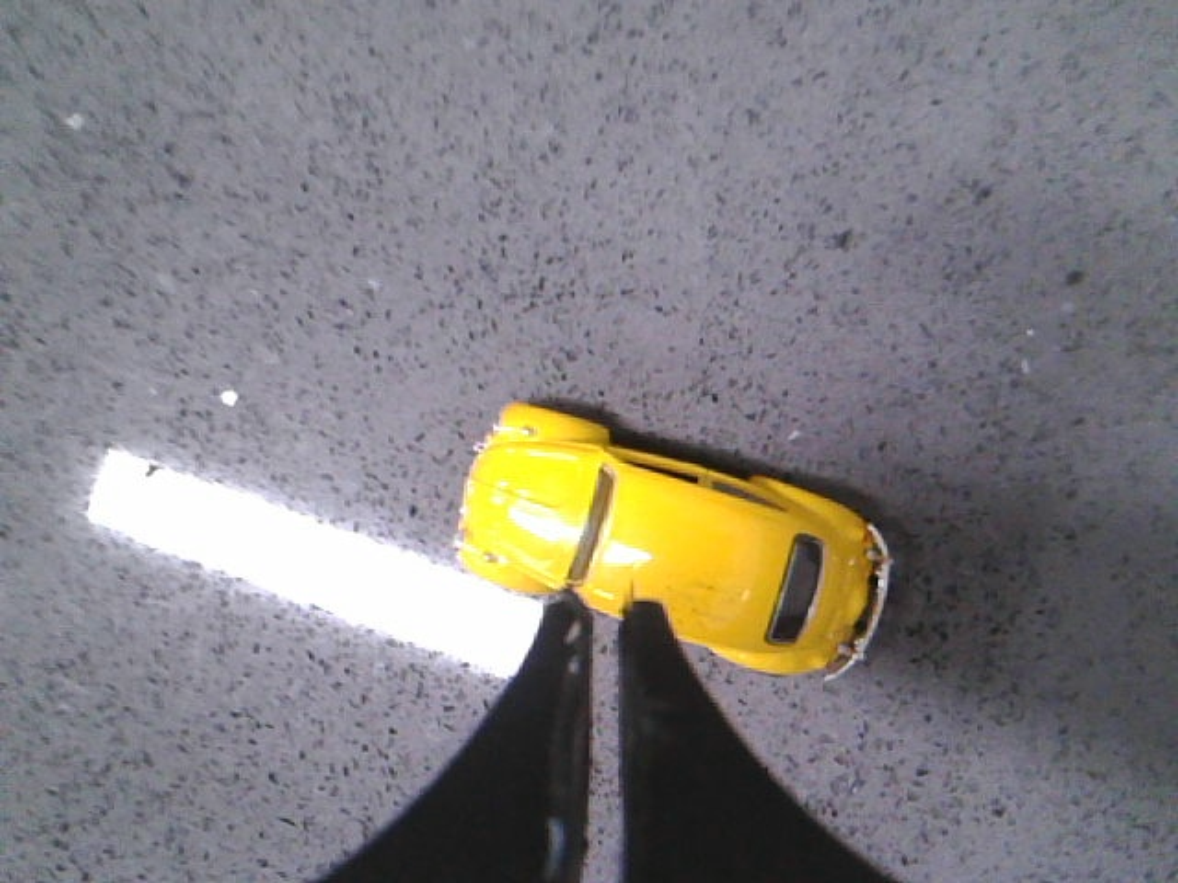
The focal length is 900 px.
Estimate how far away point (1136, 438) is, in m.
0.23
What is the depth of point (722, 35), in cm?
25.0
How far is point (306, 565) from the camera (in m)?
0.25
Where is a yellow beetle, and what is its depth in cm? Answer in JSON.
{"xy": [766, 574], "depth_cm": 20.8}
